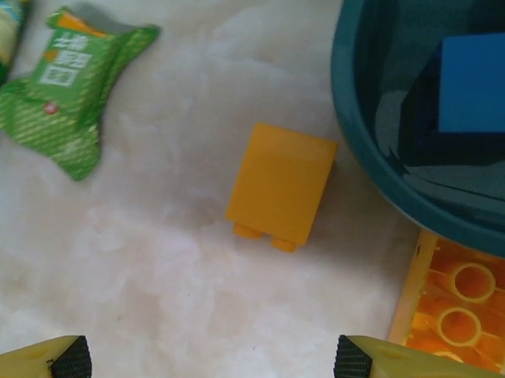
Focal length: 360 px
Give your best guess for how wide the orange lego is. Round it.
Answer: 3 cm.
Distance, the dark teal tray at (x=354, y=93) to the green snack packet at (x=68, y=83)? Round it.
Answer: 14 cm.
